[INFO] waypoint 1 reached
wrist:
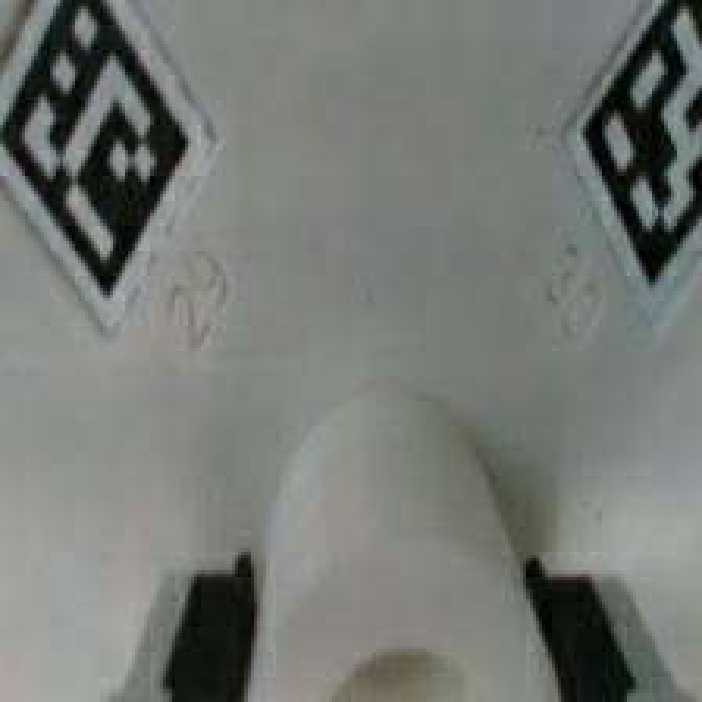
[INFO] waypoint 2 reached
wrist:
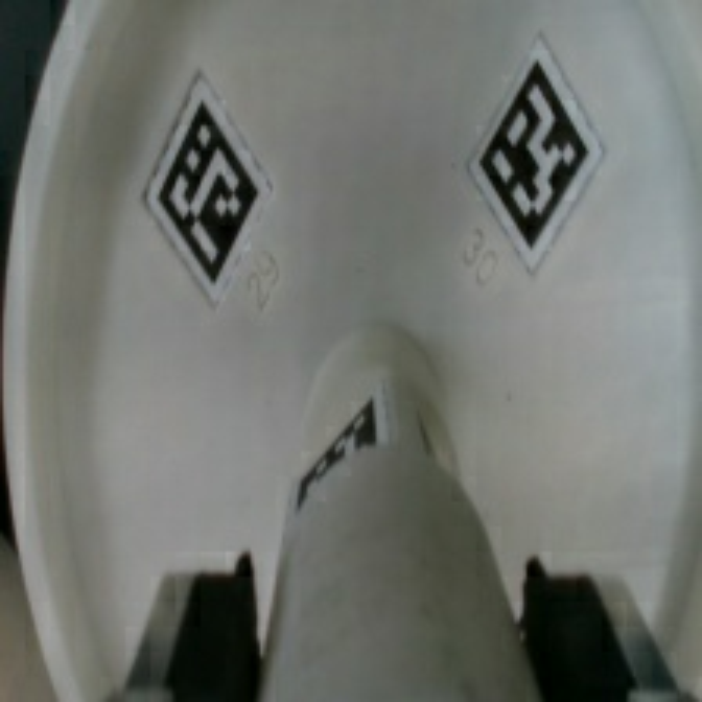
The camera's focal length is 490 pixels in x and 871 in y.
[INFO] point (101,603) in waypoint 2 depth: 15.3 cm
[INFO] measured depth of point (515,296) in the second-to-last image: 8.3 cm
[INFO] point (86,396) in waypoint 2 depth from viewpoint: 14.4 cm
